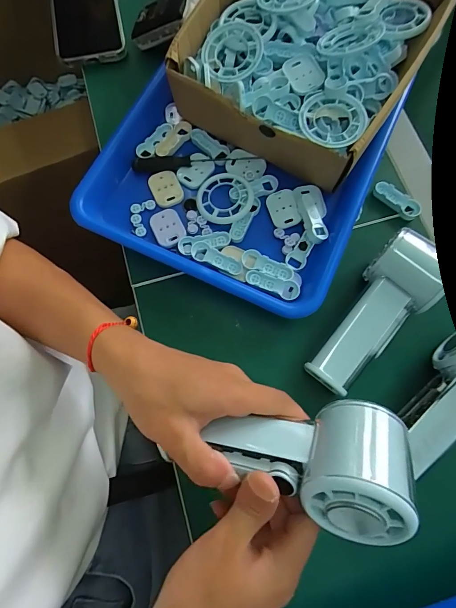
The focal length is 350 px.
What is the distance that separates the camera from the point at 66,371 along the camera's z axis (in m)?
0.321

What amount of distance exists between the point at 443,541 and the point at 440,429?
0.105 metres

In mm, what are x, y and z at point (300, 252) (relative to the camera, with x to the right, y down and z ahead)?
(70, -50, 337)

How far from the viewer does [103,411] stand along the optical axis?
13.51 inches

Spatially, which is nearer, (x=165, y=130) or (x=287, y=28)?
(x=287, y=28)

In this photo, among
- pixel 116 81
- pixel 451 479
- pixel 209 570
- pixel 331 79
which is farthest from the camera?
pixel 116 81

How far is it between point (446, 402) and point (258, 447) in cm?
16.1

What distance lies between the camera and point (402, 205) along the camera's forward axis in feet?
1.150

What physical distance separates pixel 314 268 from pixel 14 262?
261 millimetres

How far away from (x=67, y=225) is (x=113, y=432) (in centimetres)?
39.9

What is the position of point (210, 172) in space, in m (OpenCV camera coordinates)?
(-0.018, -0.136, 0.363)

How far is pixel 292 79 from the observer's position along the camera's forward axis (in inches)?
12.49

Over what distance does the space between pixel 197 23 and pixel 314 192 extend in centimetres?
19.1

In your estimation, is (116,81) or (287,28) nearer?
(287,28)

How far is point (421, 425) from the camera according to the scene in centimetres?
26.9

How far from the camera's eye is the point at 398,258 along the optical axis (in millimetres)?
285

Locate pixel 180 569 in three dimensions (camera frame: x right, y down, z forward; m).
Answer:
(-0.027, 0.150, 0.197)

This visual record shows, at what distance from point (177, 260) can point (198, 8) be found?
0.761 feet

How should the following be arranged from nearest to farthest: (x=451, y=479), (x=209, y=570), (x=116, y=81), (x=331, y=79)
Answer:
(x=209, y=570), (x=331, y=79), (x=451, y=479), (x=116, y=81)

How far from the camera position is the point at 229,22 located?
12.86 inches

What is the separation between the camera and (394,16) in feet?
1.095

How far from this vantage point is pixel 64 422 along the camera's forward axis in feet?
0.987

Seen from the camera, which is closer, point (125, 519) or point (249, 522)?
point (249, 522)
